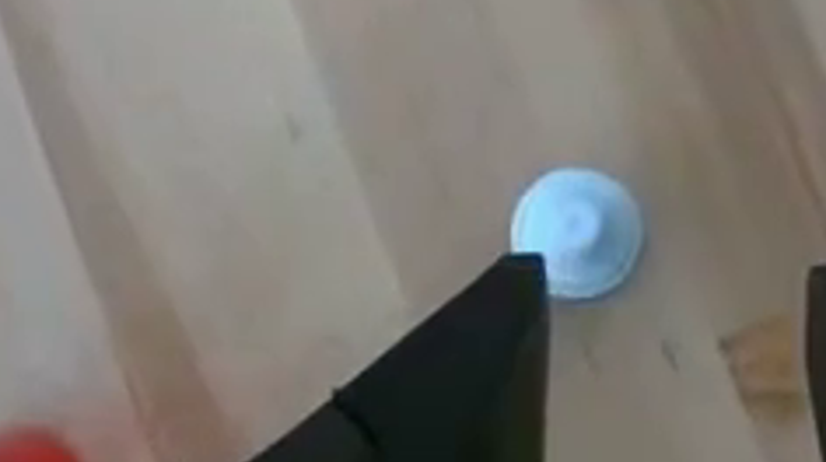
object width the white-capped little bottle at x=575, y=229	1.7 centimetres
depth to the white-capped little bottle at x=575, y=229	14.1 centimetres
